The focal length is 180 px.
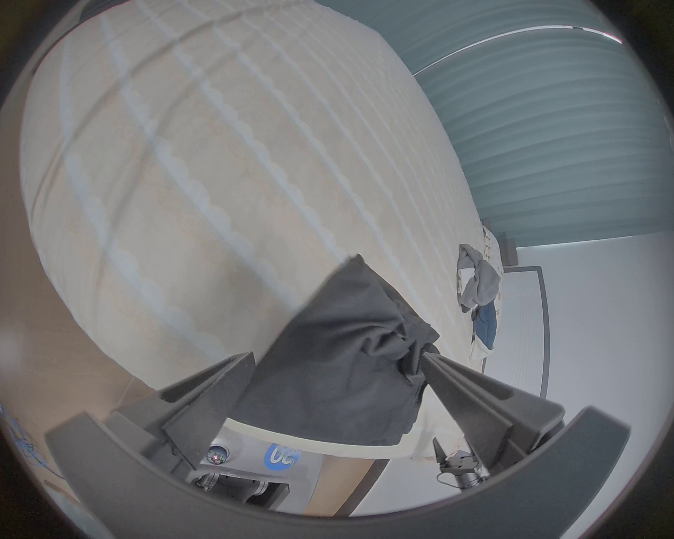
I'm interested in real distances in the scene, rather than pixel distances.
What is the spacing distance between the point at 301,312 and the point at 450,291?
472 mm

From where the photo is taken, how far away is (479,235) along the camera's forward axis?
0.98 meters

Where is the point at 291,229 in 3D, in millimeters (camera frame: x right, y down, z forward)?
(-44, -39, 172)

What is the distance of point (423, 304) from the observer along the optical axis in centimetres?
34.3

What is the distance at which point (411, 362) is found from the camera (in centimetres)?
24.9

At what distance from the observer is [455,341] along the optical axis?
1.619 feet

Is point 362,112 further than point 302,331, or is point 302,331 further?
point 362,112

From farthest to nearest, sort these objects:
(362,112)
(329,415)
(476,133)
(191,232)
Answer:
1. (476,133)
2. (362,112)
3. (329,415)
4. (191,232)

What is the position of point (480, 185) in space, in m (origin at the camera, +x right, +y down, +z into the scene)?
(1.196, -0.697, 1.169)

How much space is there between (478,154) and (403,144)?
49.81 inches

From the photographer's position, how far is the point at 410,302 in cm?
30.8

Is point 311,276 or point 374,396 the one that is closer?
point 311,276

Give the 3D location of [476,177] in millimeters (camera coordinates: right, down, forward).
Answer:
(1137, -745, 1143)

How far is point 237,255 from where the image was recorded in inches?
5.43

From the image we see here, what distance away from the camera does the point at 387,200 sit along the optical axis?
0.932ft

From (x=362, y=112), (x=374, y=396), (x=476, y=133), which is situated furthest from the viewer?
(x=476, y=133)

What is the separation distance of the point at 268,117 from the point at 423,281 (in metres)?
0.37

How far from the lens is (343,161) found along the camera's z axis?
227 mm

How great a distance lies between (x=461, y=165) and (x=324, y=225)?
1.59 meters

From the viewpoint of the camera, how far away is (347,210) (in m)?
0.22

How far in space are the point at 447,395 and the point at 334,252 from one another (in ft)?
0.56

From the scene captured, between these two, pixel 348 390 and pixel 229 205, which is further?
pixel 348 390

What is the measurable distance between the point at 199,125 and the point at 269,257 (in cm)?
14.5
